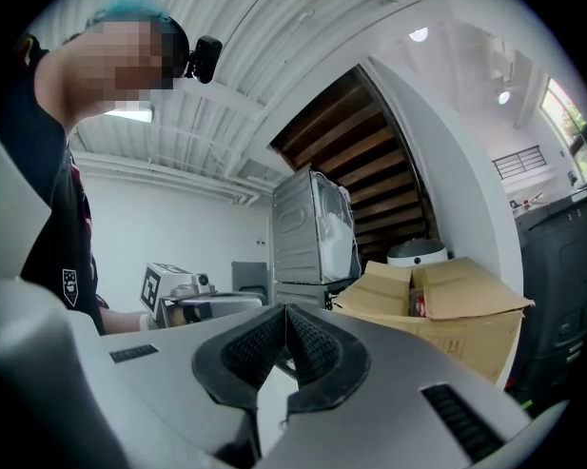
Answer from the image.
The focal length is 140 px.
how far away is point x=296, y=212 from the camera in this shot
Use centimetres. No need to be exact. 105 cm
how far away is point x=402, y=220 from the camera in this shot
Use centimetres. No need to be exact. 172 cm
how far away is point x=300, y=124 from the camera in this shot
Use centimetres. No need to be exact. 142 cm
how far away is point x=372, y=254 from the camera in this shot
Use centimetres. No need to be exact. 224 cm
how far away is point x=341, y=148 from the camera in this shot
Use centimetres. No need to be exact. 150 cm
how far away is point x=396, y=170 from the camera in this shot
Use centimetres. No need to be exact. 140 cm
